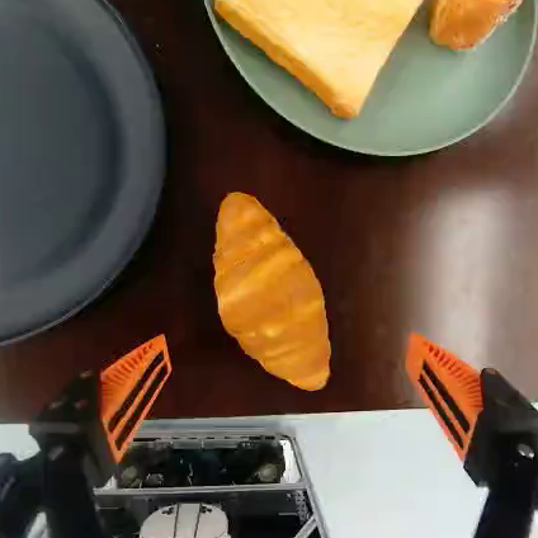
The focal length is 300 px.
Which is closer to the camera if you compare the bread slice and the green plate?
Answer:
The bread slice
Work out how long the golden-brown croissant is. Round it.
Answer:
Approx. 12 centimetres
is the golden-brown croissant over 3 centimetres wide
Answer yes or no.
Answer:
Yes
